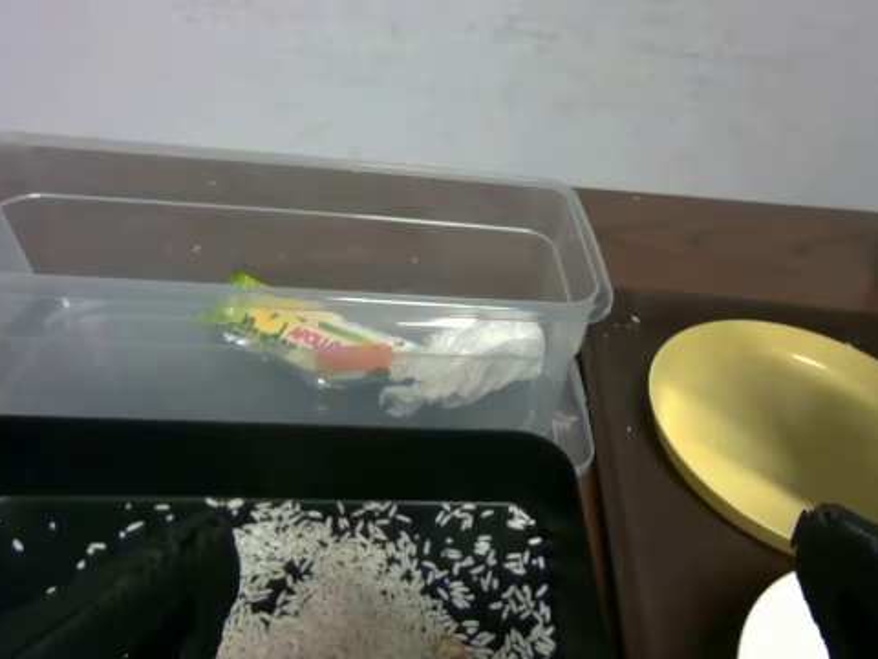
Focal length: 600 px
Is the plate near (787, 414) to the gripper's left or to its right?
right
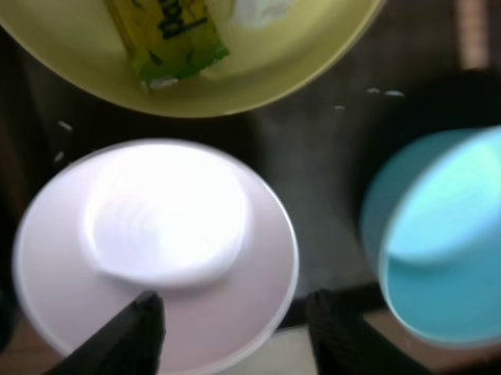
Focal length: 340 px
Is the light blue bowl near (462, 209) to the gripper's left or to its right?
right
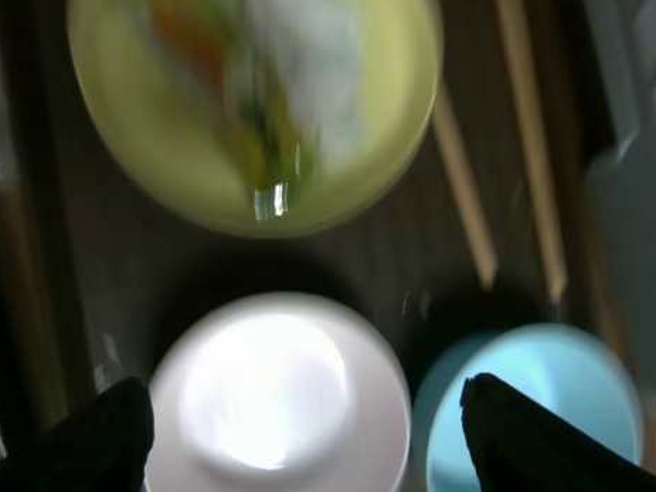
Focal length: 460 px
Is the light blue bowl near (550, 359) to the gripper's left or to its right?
right
